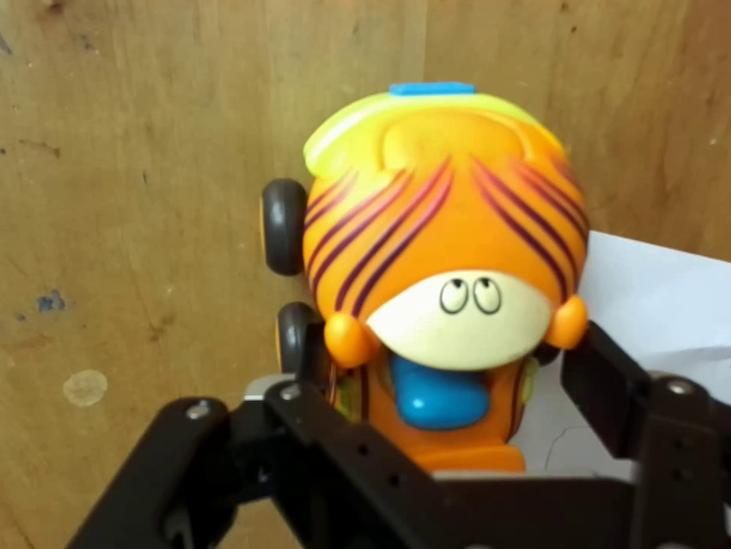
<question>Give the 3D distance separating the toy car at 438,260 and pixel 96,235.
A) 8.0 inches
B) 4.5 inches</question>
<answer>B</answer>
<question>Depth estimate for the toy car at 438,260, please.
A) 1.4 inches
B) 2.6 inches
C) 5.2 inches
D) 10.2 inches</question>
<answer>C</answer>
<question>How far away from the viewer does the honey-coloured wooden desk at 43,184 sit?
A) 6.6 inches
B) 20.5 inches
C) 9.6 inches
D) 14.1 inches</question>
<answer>A</answer>
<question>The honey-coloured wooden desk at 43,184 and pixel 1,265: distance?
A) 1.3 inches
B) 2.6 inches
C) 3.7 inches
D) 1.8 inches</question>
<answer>A</answer>
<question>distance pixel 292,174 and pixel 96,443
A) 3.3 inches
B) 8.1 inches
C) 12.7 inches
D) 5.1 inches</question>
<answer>D</answer>
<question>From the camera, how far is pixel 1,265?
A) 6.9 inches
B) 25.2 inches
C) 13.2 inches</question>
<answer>A</answer>
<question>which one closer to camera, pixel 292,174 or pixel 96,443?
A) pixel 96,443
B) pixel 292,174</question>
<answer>B</answer>
